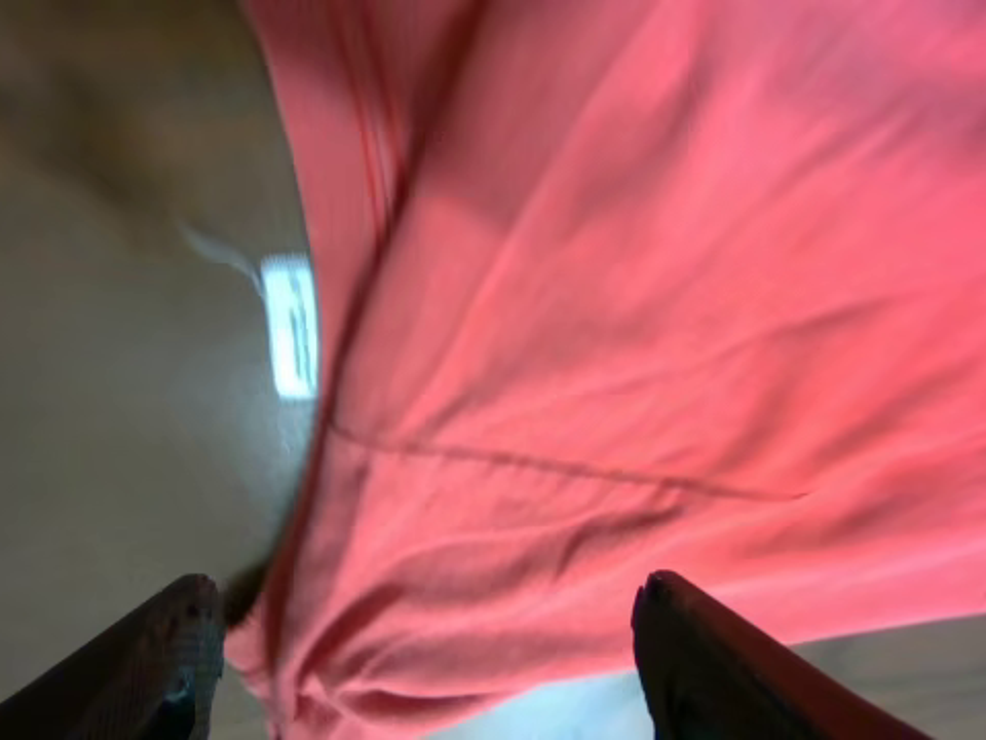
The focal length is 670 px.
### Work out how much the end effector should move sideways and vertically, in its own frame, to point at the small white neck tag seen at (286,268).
3.1cm to the left, then 2.7cm up.

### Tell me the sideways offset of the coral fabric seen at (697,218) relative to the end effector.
6.4cm to the right.

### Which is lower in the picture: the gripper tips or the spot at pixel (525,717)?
The spot at pixel (525,717).

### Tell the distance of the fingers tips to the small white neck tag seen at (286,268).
~8.4cm.

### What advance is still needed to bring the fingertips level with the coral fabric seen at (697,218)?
~8.8cm.

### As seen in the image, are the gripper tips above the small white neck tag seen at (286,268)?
No.

